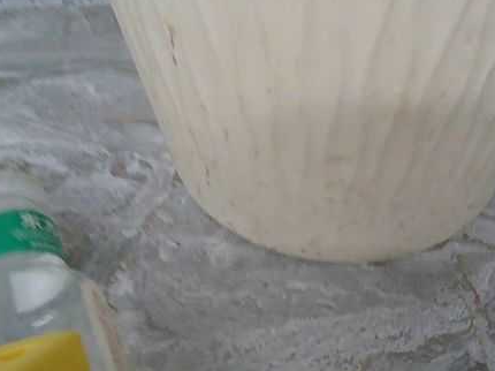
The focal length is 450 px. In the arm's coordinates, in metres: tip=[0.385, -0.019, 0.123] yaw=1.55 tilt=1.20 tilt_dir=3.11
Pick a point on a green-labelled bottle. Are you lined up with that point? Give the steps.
Green-labelled bottle: pixel (20, 271)
Spot straight below the gripper: below the image
Offset right in the image ≈ -0.119 m
Offset up in the image ≈ 0.065 m
Image right, in the arm's axes = (cos(yaw), sin(yaw)) = (cos(1.55), sin(1.55)) = (0.021, 1.000)
Image up, in the arm's axes = (-sin(yaw), cos(yaw)) = (-1.000, 0.021)
Move = offset right * image right + offset up * image up = -0.119 * (0.021, 1.000) + 0.065 * (-1.000, 0.021) = (-0.067, -0.118) m
New position = tip + move = (0.385, -0.019) + (-0.067, -0.118) = (0.318, -0.137) m
Distance to move = sqrt((-0.067)^2 + (-0.118)^2) = 0.136 m
Lined up (within 0.02 m)? 0.136 >= 0.02, so no
